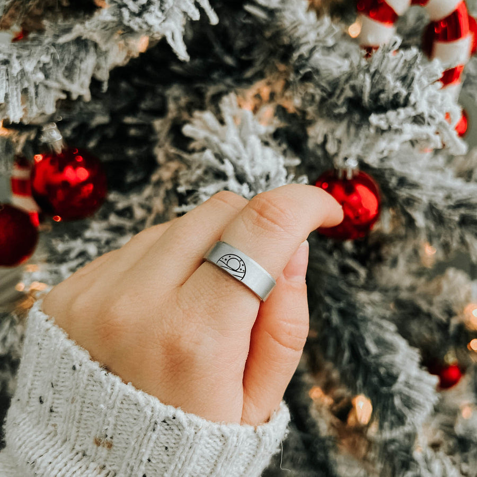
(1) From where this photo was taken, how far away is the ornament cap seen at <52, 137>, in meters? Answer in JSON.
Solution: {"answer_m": 0.379}
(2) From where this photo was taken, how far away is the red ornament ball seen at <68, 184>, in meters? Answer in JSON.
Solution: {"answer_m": 0.387}
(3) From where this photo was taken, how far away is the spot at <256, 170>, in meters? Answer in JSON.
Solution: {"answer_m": 0.362}
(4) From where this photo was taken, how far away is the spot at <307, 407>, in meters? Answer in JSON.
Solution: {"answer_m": 0.546}
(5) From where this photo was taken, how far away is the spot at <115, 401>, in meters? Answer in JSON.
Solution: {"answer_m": 0.303}
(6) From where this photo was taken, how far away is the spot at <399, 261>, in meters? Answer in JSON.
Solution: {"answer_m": 0.555}
